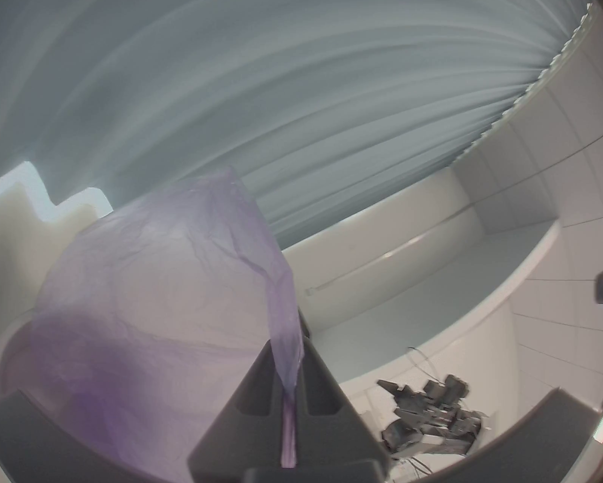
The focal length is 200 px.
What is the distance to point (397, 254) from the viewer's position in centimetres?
213.1

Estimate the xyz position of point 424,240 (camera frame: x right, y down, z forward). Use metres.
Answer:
(1.434, 0.000, 2.090)

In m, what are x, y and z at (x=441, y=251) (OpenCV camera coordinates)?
(1.657, 0.129, 2.063)

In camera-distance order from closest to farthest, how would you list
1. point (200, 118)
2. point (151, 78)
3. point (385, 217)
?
point (151, 78) → point (200, 118) → point (385, 217)

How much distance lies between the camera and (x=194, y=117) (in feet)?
1.160

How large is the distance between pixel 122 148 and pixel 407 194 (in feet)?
8.002

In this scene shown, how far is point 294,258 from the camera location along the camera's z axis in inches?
85.91

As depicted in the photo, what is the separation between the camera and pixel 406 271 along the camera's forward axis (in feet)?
6.945

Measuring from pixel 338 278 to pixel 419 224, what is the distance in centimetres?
113.2

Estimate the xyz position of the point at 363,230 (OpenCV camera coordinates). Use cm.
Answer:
(70.3, -11.8, 216.6)

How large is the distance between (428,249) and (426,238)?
0.132m

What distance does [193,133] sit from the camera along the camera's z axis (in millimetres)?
381

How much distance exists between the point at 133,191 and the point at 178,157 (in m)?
0.164

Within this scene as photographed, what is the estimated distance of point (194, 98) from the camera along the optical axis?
1.074 feet

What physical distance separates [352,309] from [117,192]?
225.2 cm

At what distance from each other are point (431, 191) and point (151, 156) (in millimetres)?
2582

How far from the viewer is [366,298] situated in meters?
2.149

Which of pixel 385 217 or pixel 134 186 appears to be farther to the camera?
pixel 385 217

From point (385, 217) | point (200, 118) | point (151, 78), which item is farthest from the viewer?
point (385, 217)

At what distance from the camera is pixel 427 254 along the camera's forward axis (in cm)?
208.5

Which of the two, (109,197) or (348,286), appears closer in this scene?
(109,197)

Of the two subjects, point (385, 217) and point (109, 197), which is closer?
point (109, 197)

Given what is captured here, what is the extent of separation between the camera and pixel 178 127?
353 millimetres
